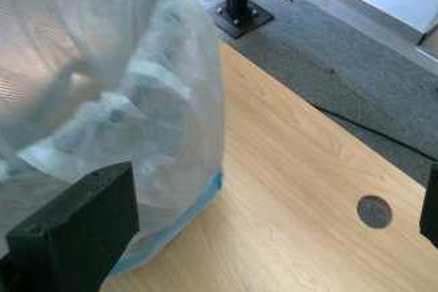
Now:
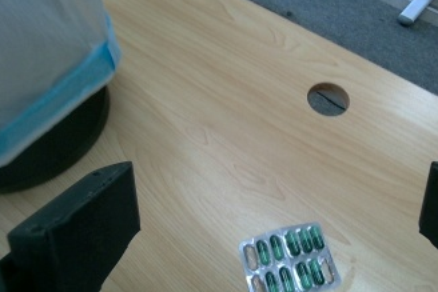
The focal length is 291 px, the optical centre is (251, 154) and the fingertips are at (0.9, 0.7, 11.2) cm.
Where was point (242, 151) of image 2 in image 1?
[300, 251]
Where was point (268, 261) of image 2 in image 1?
out of view
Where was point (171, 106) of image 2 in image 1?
[245, 201]
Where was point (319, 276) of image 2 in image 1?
out of view
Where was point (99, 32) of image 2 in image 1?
[217, 169]
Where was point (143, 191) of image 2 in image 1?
[220, 276]
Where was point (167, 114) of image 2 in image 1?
[241, 207]
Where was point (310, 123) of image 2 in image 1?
[358, 233]
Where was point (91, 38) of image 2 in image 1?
[210, 172]
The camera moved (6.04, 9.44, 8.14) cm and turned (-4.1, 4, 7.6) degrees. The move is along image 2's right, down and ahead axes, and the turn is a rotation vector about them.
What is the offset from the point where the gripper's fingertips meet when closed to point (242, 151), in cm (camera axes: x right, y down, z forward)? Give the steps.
In image 1: (300, 251)
Lens distortion: small
Corrected for the turn = (300, 251) rotated by (4.1, -4, -7.6) degrees = (289, 222)
Disparity in y = 222 − 151 = 71 px
Pixels from centre = 222 − 154 = 68 px
Depth = (focal length × move down − pixels from centre × move ahead) ÷ disparity = (291 × 9.44 − 68 × 8.14) ÷ 71 = (2747.04 − 553.52) ÷ 71 = 2193.52 ÷ 71 = 30.9 cm
Right of the camera = (x − centre x) × depth ÷ focal length = (242 − 251) × 30.9 ÷ 291 = -1.0 cm
Down from the camera = (y − centre y) × depth ÷ focal length = (151 − 154) × 30.9 ÷ 291 = -0.3 cm
Offset = (right, down, depth) − fingertips = (-1.0, -0.3, 30.9) − (0.9, 0.7, 11.2) = (-1.9, -1.0, 19.7) cm
Between the fingers? no
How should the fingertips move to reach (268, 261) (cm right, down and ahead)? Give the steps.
In image 1: out of view, so can't triangulate
Depth by eye ≈ 24.5 cm
Right of the camera = (x − centre x) × depth ÷ focal length = (268 − 251) × 24.5 ÷ 291 = 1.4 cm
Down from the camera = (y − centre y) × depth ÷ focal length = (261 − 154) × 24.5 ÷ 291 = 9.0 cm
Offset = (right, down, depth) − fingertips = (1.4, 9.0, 24.5) − (0.9, 0.7, 11.2) = (0.5, 8.3, 13.3) cm
Between the fingers? no
